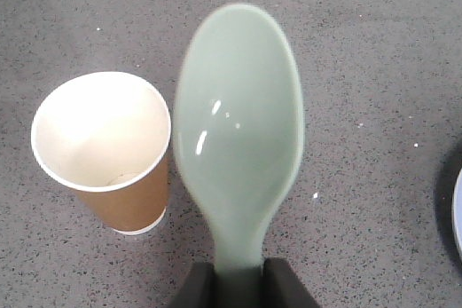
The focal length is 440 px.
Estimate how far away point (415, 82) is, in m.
0.475
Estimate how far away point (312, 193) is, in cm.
40.6
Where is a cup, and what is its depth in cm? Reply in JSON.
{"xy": [100, 130], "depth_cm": 33.3}
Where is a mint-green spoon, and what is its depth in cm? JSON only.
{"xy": [238, 125], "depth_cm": 14.2}
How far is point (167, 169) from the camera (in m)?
0.314
